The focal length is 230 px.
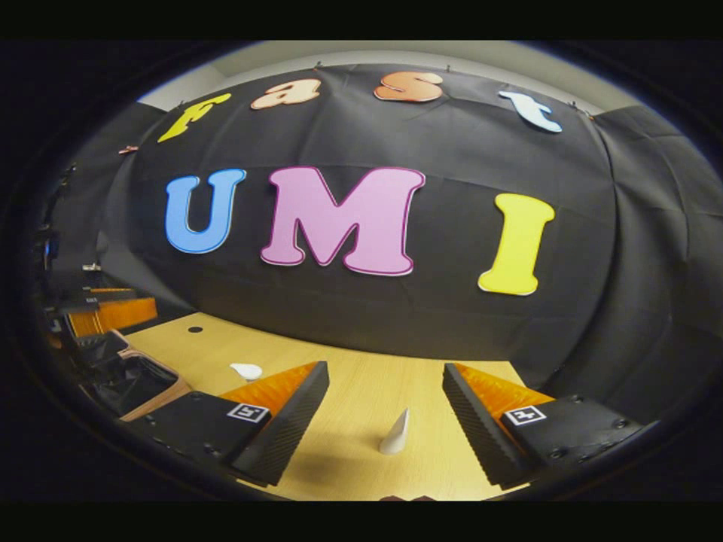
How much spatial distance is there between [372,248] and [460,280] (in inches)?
8.58

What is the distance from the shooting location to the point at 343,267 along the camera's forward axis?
1.727 ft

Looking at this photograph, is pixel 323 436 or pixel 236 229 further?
pixel 236 229

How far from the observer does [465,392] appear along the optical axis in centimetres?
9.1

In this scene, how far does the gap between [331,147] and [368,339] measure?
55.8 centimetres

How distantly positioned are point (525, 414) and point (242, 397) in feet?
0.425

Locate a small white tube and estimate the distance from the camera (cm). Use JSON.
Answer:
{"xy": [395, 435], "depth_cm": 23.8}

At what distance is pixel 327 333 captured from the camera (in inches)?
23.37

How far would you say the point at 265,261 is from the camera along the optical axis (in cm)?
55.2

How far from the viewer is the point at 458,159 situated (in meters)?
0.420

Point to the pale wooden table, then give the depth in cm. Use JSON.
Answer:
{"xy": [361, 391], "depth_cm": 44.0}

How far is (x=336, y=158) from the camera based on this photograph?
46.4cm

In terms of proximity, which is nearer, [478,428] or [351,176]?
[478,428]

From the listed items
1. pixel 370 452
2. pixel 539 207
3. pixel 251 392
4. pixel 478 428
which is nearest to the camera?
pixel 478 428

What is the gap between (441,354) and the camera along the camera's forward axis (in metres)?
0.556

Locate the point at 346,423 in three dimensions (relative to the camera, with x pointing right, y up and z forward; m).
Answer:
(-0.039, -0.318, 0.330)

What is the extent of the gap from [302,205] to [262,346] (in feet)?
1.470

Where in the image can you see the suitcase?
(162,393)

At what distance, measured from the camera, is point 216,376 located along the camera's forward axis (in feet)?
1.294

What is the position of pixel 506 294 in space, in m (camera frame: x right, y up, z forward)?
(0.355, -0.060, 0.475)
